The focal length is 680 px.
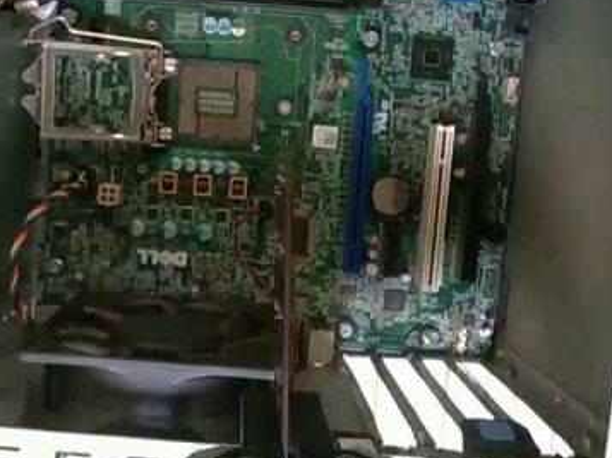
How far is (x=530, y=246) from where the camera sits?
13.85 inches

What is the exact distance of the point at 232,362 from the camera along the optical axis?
0.23 meters

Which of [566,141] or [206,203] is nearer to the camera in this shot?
[566,141]

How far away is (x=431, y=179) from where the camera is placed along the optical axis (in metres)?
0.35

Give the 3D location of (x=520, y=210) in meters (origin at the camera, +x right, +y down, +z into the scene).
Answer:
(0.111, -0.010, 0.366)

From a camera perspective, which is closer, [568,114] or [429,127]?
[568,114]

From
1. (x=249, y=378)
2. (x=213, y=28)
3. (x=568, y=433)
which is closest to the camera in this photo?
(x=249, y=378)

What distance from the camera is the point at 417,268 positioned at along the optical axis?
36.7cm

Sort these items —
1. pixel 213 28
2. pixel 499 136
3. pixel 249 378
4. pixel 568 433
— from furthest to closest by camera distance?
pixel 499 136
pixel 213 28
pixel 568 433
pixel 249 378

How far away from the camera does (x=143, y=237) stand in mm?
355

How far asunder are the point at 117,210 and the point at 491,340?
0.700ft

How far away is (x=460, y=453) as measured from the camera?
0.23m

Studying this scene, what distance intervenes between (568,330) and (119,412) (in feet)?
0.66

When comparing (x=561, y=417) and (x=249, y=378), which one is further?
(x=561, y=417)

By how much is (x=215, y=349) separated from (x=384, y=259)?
5.36 inches

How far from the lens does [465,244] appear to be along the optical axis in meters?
0.37

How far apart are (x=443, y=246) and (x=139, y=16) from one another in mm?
197

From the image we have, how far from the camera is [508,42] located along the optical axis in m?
0.36

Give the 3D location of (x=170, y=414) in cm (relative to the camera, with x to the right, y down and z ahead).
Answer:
(-4.5, 6.1, 22.3)

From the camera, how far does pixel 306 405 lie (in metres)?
0.15

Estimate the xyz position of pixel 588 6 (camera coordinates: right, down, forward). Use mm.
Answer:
(123, -98, 306)

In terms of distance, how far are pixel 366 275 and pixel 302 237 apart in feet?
0.13

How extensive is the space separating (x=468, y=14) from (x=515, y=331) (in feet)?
0.54
